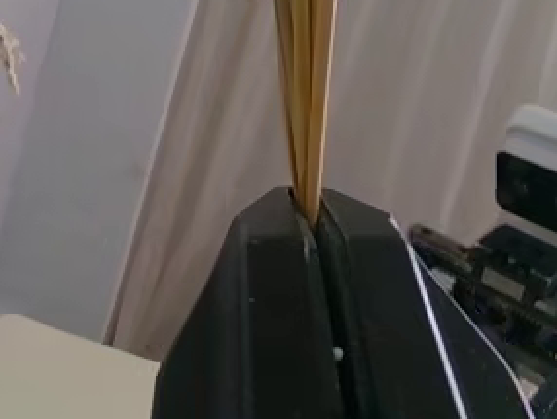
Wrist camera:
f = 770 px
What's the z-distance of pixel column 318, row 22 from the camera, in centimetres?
8.0cm
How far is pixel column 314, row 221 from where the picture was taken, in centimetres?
8.5cm
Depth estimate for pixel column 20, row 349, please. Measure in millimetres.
711mm
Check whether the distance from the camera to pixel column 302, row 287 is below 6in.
yes
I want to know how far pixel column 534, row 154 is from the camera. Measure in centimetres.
32.9cm
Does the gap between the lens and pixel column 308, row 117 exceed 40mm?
yes
